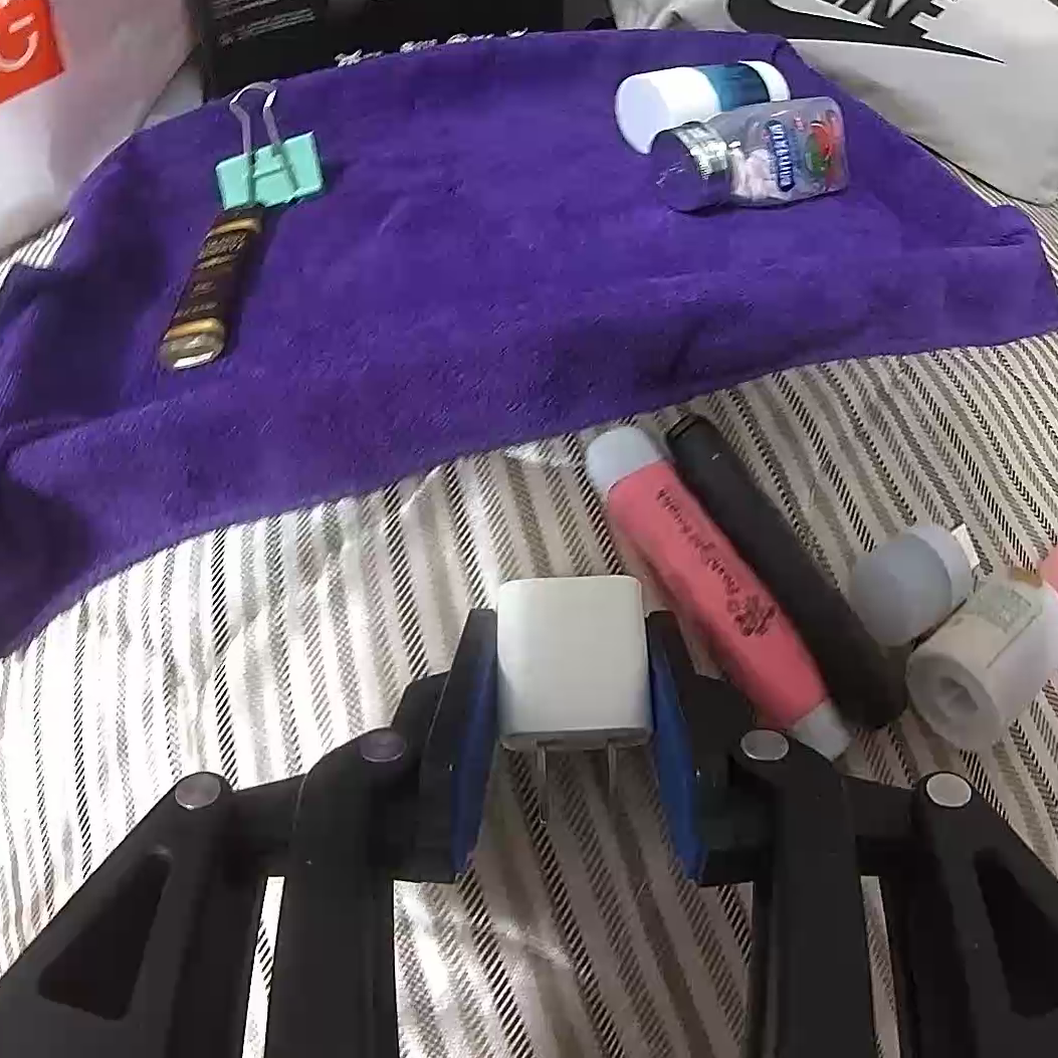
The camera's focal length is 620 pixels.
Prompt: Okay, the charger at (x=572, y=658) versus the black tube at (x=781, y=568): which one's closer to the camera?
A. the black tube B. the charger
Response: B

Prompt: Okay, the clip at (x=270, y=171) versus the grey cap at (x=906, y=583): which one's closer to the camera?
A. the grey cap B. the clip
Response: A

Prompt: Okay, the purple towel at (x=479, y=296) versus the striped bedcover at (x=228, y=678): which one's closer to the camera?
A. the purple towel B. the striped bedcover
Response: B

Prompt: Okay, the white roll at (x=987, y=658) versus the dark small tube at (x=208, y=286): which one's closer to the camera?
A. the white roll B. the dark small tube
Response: A

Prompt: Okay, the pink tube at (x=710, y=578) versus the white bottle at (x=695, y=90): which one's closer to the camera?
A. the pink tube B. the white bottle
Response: A

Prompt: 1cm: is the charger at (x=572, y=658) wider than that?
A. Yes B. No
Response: A

